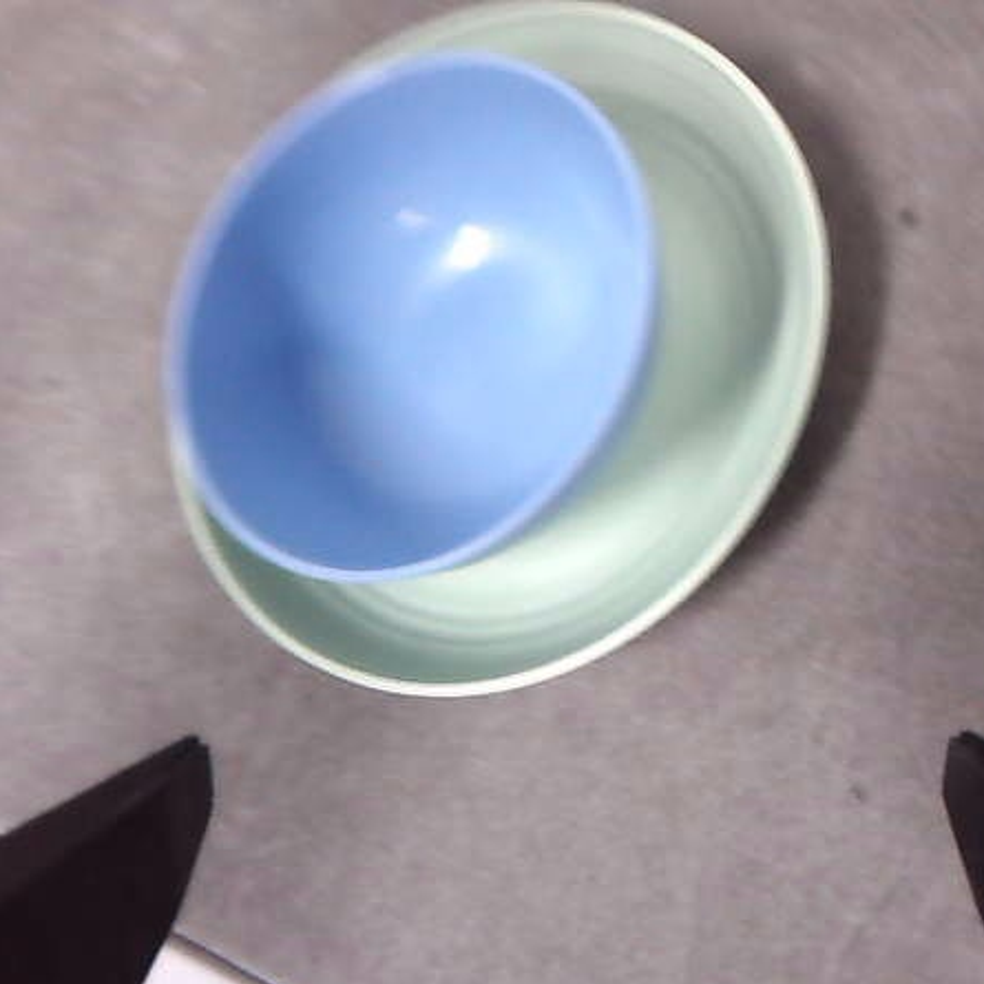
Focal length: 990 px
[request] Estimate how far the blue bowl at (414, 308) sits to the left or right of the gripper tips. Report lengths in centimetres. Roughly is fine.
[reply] 5 left
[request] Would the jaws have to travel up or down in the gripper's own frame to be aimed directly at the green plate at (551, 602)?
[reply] down
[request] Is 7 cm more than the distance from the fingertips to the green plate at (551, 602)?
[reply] no
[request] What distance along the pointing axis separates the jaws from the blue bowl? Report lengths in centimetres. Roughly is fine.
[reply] 21
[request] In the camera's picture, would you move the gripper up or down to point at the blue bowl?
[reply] up
